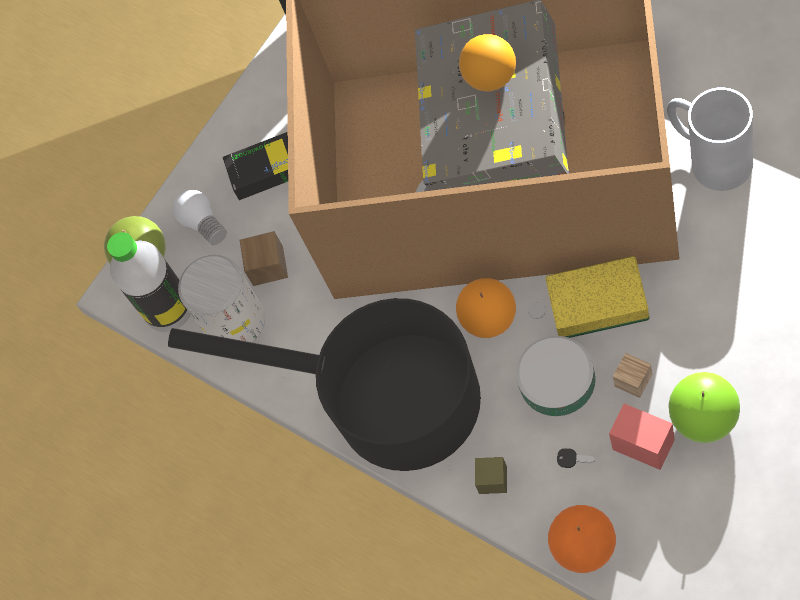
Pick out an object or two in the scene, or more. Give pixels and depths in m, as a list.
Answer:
- cube (263, 258): 2.047 m
- pot (380, 380): 1.998 m

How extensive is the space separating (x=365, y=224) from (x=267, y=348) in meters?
0.18

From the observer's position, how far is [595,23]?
81.89 inches

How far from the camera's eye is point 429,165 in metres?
1.95

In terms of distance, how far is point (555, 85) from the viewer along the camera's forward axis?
1.97 meters

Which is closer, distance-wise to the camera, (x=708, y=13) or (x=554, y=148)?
(x=554, y=148)

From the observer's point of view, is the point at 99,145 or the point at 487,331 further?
the point at 99,145

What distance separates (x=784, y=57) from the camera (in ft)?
6.81

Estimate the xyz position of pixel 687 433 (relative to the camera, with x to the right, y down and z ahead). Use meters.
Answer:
(0.304, 0.141, 1.865)

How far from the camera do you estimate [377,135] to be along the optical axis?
2.13 meters

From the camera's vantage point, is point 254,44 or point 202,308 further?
point 254,44

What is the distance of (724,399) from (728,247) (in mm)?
217

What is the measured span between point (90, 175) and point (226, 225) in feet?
2.89

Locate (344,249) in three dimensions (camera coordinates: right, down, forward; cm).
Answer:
(-6.1, -5.6, 194.0)

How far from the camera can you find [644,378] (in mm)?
1918

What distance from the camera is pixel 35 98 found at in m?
3.03

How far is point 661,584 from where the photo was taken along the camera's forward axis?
1847 mm

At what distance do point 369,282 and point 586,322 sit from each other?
0.26 m
